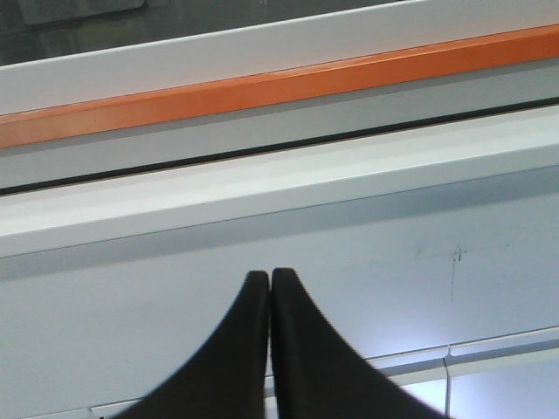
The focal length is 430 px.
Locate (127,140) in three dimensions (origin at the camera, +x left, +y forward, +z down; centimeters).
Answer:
(12.0, 36.8, -4.5)

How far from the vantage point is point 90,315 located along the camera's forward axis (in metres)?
0.386

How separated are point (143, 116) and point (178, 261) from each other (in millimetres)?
124

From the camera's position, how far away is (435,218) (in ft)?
1.206

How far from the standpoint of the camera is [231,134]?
372 mm

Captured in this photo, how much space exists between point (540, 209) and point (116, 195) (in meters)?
0.360

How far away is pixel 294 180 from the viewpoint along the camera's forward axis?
0.342 meters

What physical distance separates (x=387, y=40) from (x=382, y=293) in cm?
22.2

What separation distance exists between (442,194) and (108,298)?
0.979 feet

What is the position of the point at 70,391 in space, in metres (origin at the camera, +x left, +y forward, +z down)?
(0.196, 0.430, 0.197)

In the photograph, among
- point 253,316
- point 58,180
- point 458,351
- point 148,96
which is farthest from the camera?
point 458,351

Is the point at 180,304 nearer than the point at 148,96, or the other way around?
the point at 148,96

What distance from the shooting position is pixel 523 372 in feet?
1.476

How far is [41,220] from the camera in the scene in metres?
0.346

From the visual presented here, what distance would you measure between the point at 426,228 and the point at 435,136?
0.079 metres

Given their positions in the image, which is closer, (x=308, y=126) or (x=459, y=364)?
(x=308, y=126)

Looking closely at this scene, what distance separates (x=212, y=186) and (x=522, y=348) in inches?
14.02

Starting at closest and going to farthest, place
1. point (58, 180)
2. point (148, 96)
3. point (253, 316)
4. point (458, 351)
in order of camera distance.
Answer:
1. point (253, 316)
2. point (148, 96)
3. point (58, 180)
4. point (458, 351)

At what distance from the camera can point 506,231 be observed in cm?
37.8

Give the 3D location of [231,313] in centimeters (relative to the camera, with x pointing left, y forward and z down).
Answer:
(0.8, 9.1, 2.6)

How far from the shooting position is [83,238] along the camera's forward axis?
34.2 cm

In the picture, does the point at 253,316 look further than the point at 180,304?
No

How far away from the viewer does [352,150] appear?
0.368 metres
